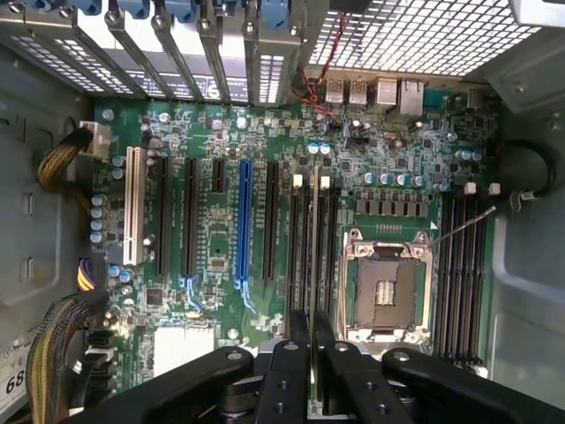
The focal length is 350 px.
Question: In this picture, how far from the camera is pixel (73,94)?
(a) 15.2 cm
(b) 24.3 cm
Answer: (b)

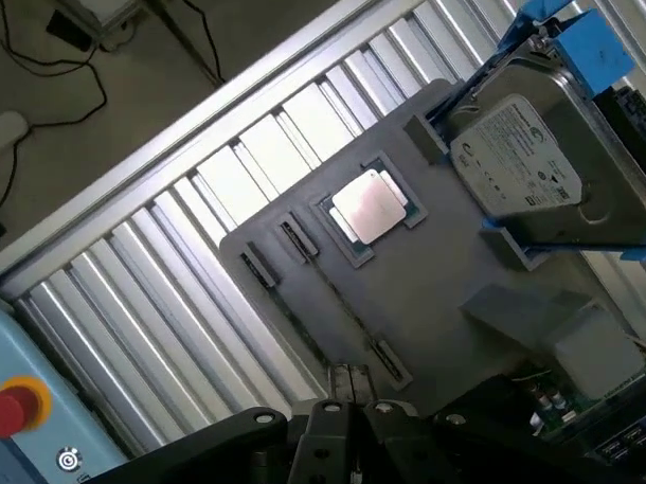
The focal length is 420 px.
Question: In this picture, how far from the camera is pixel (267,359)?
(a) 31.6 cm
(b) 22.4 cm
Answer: (a)

